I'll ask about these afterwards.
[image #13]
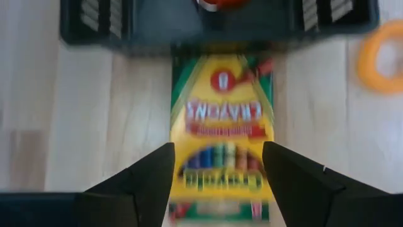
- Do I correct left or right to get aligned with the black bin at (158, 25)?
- left
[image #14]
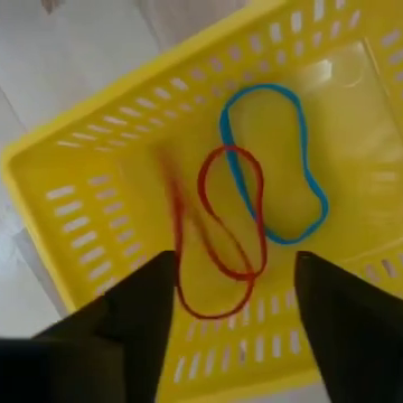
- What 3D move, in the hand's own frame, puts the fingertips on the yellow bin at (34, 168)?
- 7.3 centimeters to the left; 2.1 centimeters up; 3.4 centimeters forward
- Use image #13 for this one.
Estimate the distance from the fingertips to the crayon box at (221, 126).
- about 3.1 centimeters
